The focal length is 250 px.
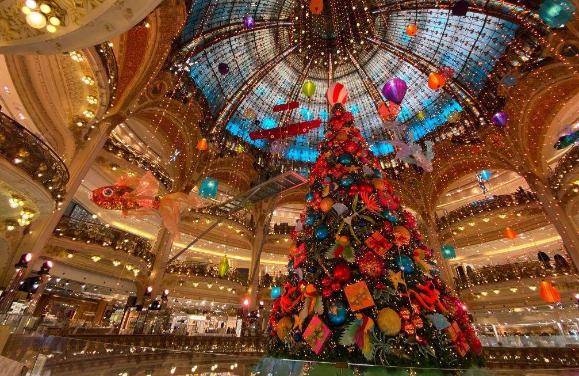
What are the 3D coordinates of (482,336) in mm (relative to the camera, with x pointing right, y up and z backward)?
(8656, -6671, -11028)

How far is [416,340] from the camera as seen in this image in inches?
124

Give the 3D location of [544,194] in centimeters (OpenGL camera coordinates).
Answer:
(1347, -37, -1297)

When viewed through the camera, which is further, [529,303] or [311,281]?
[529,303]

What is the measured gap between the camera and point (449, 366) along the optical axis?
308 cm

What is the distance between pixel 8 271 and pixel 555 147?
64.0ft

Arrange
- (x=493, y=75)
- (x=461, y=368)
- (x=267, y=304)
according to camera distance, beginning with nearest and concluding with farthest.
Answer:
(x=461, y=368) → (x=493, y=75) → (x=267, y=304)

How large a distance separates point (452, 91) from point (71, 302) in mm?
29109

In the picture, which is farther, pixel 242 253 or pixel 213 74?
pixel 242 253

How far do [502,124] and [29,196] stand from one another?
17.7 meters

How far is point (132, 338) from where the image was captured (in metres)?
9.96

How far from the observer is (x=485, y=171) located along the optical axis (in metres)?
14.4

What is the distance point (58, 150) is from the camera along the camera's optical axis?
33.0ft

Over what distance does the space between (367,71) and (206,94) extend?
1075 centimetres

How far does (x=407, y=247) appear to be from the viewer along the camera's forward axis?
4.08 metres

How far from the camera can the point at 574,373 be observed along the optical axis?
2.03 meters

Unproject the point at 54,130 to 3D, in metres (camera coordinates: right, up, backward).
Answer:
(-9.50, 2.30, -10.04)

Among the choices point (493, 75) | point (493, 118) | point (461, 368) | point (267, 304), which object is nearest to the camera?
point (461, 368)

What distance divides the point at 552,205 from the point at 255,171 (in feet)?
57.6

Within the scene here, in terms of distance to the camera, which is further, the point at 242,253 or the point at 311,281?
the point at 242,253

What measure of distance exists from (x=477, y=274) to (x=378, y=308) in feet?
55.5

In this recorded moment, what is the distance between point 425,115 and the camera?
1706 cm

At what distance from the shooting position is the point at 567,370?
215 centimetres
